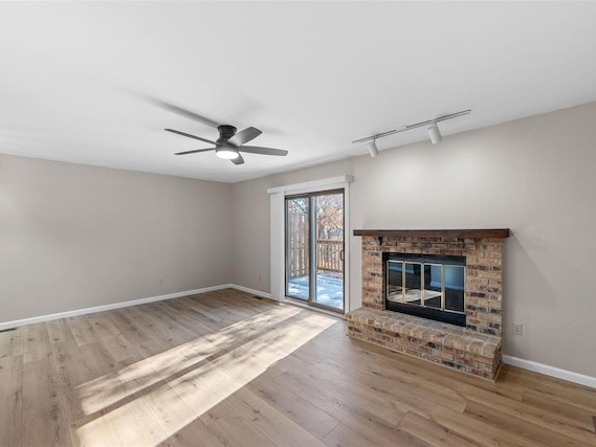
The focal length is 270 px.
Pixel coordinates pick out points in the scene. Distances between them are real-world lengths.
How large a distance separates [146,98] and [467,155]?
3.37m

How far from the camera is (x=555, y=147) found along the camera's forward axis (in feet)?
8.79

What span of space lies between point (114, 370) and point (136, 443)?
122cm

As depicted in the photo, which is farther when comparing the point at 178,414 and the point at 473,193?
the point at 473,193

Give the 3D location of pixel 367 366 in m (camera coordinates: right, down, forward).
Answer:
(0.71, 1.47, 2.81)

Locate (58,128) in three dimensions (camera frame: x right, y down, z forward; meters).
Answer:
(-2.62, -1.04, 2.89)

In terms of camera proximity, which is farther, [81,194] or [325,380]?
[81,194]

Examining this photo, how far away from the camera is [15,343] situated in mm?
3328

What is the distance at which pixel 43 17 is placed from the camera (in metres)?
1.39

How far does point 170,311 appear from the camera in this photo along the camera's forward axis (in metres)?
4.63

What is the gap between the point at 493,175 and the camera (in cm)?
302

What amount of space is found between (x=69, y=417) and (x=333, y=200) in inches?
157

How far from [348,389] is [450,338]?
4.06 ft

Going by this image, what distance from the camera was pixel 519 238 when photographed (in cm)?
286

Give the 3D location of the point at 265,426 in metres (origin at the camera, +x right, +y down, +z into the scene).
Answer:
(-0.24, 1.49, 1.98)

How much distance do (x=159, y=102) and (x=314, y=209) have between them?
121 inches

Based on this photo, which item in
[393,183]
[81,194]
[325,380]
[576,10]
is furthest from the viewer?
[81,194]

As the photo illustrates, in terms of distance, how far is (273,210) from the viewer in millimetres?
5399

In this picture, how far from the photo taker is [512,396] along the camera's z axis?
7.72 ft

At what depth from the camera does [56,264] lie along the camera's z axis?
4.23 metres

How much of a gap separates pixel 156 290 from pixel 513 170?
5884mm

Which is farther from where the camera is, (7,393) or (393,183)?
(393,183)

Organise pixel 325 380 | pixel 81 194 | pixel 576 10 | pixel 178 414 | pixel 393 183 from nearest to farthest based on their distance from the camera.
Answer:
pixel 576 10
pixel 178 414
pixel 325 380
pixel 393 183
pixel 81 194
